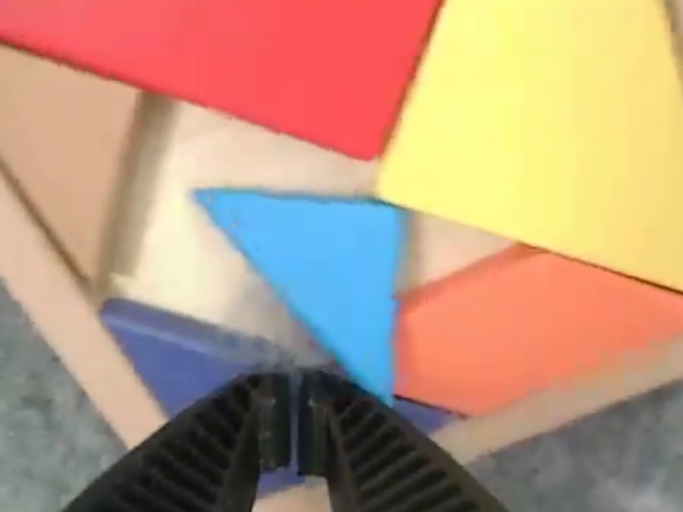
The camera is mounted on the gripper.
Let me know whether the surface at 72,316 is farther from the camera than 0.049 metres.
yes
